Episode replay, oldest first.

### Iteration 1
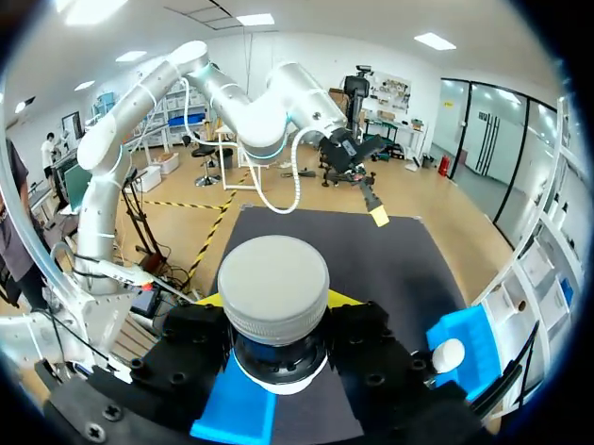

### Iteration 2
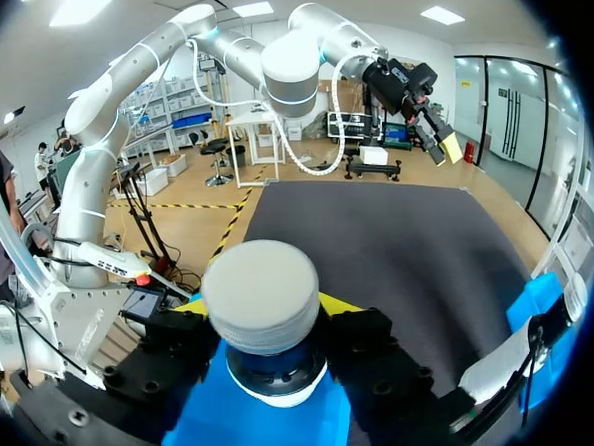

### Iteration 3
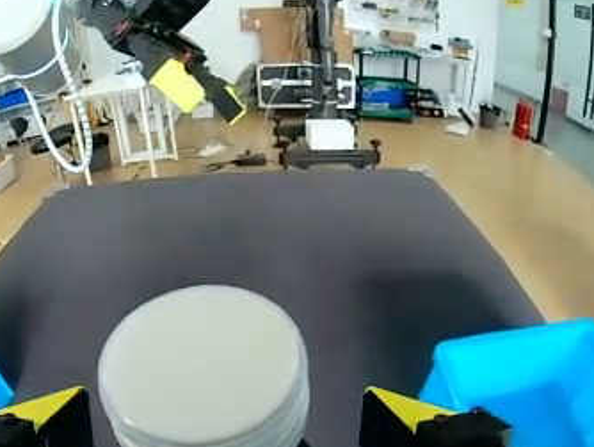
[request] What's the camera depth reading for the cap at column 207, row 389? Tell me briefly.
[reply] It's about 6 cm away.
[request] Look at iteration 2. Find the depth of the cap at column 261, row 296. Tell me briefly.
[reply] About 7 cm.
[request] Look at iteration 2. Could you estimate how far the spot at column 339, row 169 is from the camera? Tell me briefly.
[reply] Roughly 254 cm.
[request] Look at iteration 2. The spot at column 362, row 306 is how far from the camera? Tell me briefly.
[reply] Looks like 27 cm.
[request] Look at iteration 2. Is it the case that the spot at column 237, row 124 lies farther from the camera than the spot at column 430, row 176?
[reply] No
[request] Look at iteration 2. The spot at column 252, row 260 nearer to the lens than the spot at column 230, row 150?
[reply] Yes
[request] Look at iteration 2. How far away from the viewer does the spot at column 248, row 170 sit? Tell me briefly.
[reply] Looks like 255 cm.
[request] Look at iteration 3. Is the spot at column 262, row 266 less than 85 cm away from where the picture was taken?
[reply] Yes
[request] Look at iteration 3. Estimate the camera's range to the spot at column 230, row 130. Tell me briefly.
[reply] Looks like 332 cm.
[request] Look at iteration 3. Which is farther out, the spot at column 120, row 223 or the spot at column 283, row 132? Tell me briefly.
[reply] The spot at column 283, row 132, by depth.
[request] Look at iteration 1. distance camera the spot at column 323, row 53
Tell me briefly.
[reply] Roughly 286 cm.
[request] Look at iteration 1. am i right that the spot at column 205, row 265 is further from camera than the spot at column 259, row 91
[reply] No
